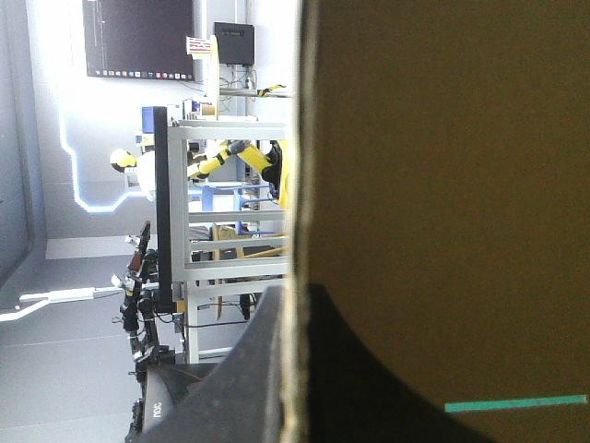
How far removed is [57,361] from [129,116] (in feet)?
9.848

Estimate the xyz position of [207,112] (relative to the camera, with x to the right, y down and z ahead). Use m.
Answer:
(-0.607, -0.627, 3.304)

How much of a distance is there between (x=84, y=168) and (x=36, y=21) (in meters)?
1.700

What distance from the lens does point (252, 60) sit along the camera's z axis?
17.731 feet

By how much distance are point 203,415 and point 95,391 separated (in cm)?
362.2

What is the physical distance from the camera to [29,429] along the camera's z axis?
2.851 meters

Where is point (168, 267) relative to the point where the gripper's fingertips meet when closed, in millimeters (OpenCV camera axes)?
(-470, 229, 1616)

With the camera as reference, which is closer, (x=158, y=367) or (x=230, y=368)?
(x=230, y=368)

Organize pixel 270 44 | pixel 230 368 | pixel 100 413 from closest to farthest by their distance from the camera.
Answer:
pixel 230 368 < pixel 100 413 < pixel 270 44

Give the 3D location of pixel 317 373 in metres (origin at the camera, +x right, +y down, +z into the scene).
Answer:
(0.004, 0.030, 0.079)

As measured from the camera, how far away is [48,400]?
10.151 feet

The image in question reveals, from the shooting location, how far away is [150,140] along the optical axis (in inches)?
95.41

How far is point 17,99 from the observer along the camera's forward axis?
5152mm

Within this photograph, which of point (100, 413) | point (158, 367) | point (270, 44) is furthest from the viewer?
point (270, 44)

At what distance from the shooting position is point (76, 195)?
557.0 centimetres

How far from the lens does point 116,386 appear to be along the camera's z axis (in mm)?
3218

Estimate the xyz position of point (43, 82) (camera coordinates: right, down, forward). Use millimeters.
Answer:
(-2845, -1334, 5289)

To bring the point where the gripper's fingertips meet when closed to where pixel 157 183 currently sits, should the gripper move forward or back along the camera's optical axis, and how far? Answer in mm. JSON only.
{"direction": "forward", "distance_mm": 1549}

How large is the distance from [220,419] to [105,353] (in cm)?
395.3

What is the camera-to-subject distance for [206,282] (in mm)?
1971

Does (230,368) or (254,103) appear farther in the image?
(254,103)

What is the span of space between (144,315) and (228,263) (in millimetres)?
414

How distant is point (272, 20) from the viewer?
455.0 cm

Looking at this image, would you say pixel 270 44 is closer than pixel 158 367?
No

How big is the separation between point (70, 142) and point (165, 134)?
14.473ft

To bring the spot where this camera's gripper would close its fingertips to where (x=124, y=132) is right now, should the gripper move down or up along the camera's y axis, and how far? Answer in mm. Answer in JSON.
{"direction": "up", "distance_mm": 831}

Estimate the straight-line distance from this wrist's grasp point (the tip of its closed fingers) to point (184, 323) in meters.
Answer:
2.068
